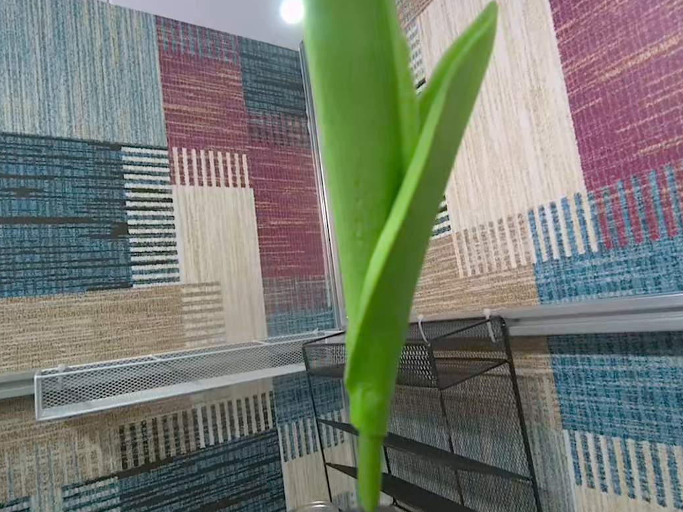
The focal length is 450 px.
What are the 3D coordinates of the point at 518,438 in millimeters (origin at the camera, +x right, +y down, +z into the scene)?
(228, 222, 551)

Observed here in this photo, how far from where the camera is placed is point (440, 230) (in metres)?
0.66

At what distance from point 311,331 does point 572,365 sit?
0.48m

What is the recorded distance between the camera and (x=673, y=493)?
41.0 cm

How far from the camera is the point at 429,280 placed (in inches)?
27.00

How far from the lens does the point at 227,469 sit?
2.411ft

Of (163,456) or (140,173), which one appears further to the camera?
(140,173)

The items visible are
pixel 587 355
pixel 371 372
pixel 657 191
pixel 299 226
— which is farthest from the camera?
pixel 299 226

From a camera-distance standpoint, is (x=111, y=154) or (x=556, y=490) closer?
(x=556, y=490)

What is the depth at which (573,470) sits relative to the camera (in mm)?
500

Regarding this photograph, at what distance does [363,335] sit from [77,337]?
0.70 meters

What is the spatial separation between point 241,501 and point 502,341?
0.51 metres

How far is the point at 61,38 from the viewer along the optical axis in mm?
723

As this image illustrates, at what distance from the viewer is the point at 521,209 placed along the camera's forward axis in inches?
21.22

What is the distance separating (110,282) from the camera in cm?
70.0

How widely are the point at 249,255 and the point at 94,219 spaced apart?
0.24 m

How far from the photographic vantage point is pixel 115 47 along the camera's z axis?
76.0 cm

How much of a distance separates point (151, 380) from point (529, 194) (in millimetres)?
572

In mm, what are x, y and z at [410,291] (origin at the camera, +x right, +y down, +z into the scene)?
(14, 7, 90)

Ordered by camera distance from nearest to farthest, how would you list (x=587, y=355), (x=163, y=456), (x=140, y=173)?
(x=587, y=355)
(x=163, y=456)
(x=140, y=173)

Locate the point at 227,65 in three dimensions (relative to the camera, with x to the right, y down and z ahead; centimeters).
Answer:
(-20.6, -32.5, 85.7)

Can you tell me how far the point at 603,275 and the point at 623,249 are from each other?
1.28 inches
